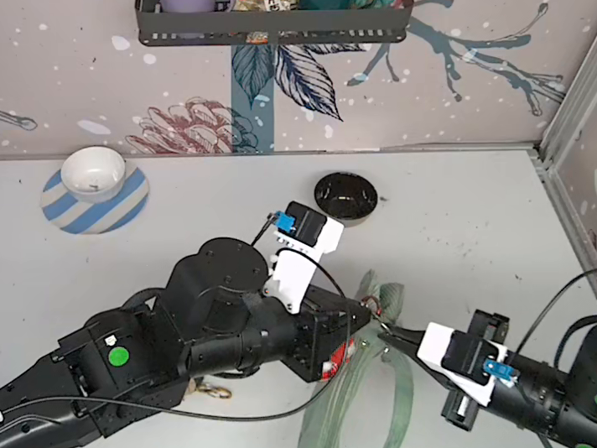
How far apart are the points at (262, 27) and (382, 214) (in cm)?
45.2
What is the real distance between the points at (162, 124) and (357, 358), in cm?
73.2
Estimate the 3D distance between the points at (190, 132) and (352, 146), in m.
0.34
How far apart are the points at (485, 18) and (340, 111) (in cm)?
31.1
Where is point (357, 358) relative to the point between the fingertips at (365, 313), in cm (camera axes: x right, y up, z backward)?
-0.2, -5.2, -2.8
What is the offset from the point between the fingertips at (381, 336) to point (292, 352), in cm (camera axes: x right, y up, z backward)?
-9.0, -0.6, 4.0
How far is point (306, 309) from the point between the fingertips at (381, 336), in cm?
10.5
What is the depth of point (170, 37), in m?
0.91
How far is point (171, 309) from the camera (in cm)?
46.8
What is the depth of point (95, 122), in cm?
122.0
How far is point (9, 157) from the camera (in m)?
1.26
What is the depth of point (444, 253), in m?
1.10
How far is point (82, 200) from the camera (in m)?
1.14
